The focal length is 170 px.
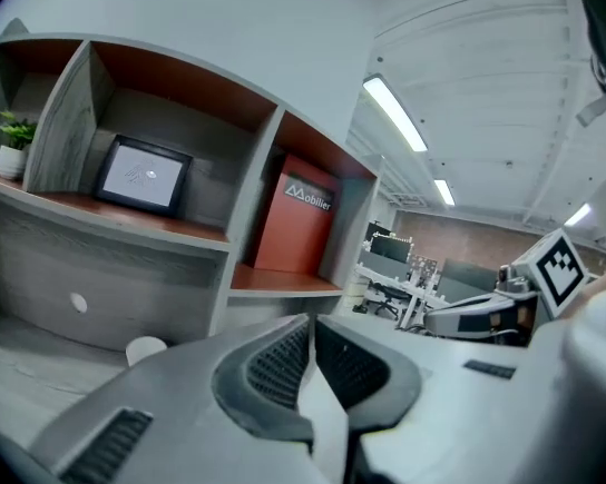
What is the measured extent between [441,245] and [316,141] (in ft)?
15.697

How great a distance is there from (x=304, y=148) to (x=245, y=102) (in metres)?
0.139

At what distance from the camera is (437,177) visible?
2.668 meters

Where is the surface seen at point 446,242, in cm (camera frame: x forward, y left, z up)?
(346.1, -361.3, -3.7)

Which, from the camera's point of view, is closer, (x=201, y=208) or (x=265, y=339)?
(x=265, y=339)

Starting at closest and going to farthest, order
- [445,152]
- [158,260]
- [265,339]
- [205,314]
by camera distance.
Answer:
[265,339], [158,260], [205,314], [445,152]

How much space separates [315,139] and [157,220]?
0.283m

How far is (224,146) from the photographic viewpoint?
0.283m

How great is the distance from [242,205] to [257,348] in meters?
0.180

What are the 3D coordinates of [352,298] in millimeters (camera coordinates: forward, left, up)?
(2724, -834, -975)

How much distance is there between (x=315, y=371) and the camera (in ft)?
1.372

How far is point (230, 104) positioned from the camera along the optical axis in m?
0.206

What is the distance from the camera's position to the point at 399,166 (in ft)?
9.484

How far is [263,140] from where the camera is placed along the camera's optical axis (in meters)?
0.201

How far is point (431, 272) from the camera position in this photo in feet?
6.067

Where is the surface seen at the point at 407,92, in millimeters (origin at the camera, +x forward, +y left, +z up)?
(1292, -1158, 1675)

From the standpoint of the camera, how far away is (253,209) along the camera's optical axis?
342 mm

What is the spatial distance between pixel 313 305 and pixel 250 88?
1.526 feet

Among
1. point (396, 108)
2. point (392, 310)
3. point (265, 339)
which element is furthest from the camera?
point (392, 310)

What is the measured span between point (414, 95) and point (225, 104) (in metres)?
2.251

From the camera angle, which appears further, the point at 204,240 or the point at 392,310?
the point at 392,310

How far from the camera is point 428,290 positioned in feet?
5.437

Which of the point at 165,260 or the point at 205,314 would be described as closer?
the point at 165,260
